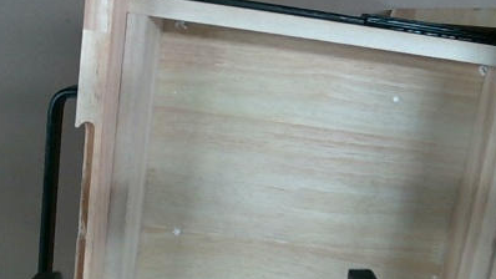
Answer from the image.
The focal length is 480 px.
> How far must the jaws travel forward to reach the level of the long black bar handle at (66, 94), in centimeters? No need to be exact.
18 centimeters
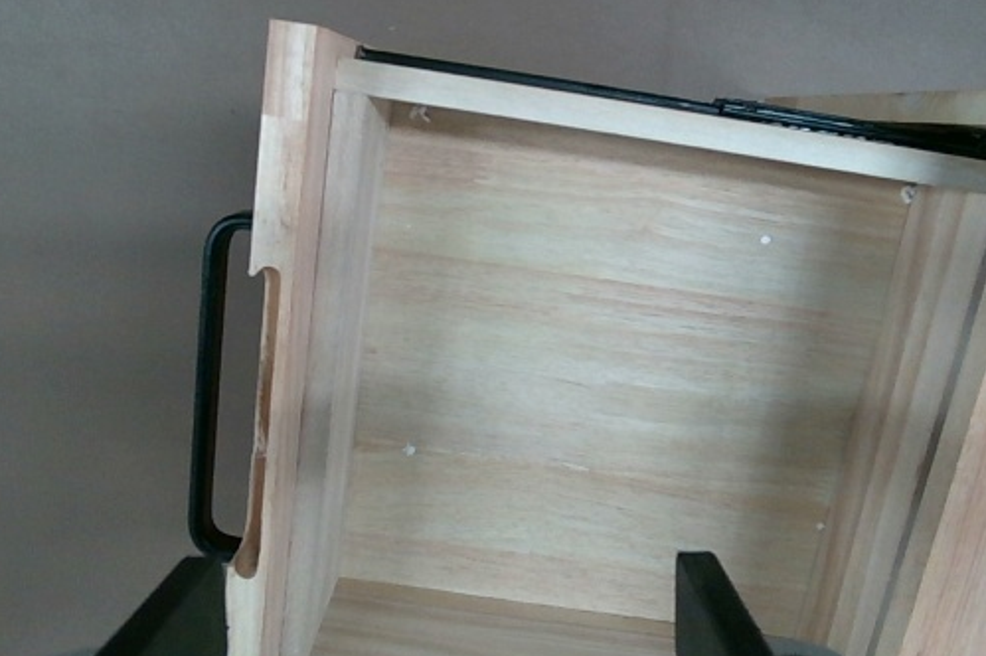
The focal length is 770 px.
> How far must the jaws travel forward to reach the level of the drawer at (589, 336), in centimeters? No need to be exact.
23 centimeters
